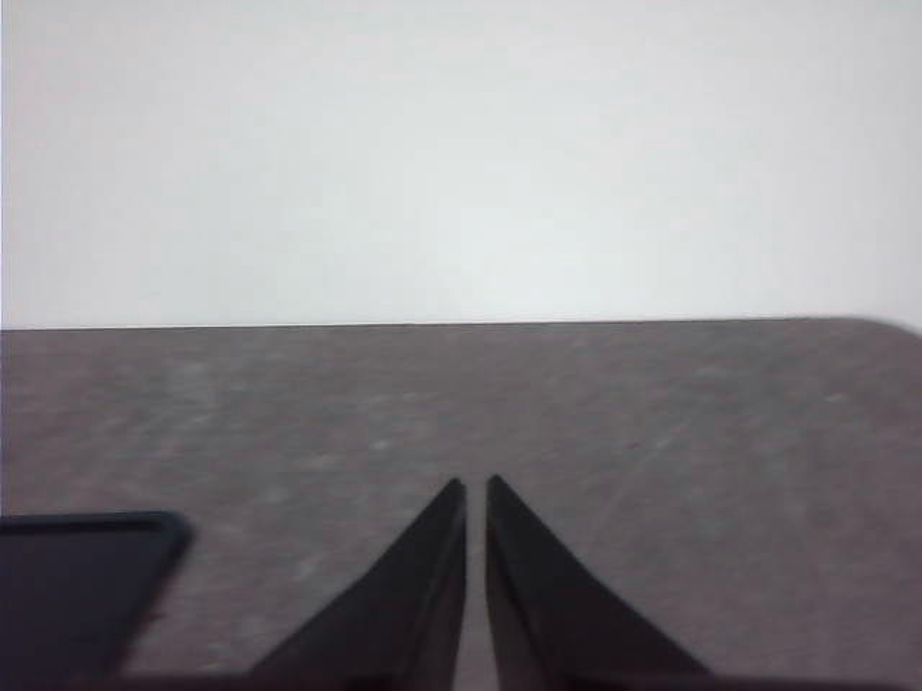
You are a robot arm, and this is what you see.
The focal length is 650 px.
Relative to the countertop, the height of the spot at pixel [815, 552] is 0.0 centimeters.
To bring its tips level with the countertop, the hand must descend 17.3 centimeters.
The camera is 24.5 centimeters above the countertop.
